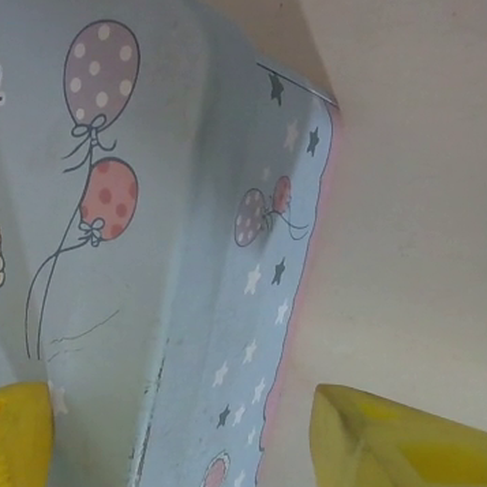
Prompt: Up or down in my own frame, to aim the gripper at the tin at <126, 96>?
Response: You'd move up.

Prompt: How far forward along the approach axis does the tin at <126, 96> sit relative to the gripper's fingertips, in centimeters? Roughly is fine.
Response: 1 centimeter along the approach axis.

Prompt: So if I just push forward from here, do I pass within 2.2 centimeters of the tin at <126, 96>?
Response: No.

